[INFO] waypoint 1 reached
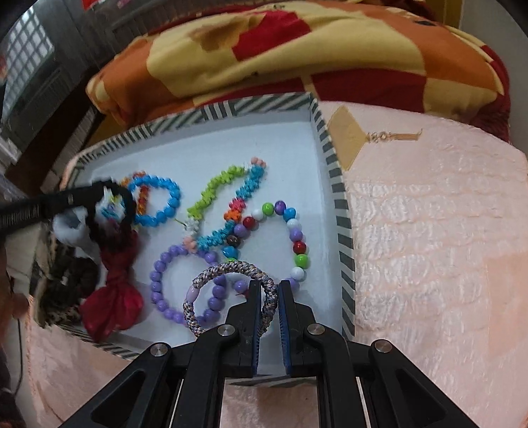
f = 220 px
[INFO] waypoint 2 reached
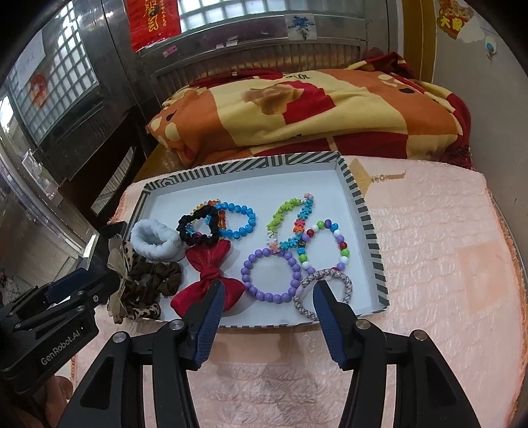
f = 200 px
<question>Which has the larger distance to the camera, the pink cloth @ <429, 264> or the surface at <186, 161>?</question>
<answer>the surface at <186, 161></answer>
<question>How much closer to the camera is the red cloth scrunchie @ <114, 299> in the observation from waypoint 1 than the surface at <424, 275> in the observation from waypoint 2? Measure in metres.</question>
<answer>0.056 metres</answer>
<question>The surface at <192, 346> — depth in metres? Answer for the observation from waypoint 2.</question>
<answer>0.068 metres</answer>
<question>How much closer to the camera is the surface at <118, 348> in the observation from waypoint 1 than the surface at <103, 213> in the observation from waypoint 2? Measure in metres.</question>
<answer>0.274 metres</answer>
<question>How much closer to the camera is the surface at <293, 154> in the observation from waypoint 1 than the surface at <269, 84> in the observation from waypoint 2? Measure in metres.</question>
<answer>0.142 metres</answer>
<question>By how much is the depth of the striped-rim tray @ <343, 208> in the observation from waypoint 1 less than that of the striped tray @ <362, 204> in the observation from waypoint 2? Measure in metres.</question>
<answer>0.090 metres</answer>
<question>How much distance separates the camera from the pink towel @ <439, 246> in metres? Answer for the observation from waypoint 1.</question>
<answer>0.137 metres</answer>
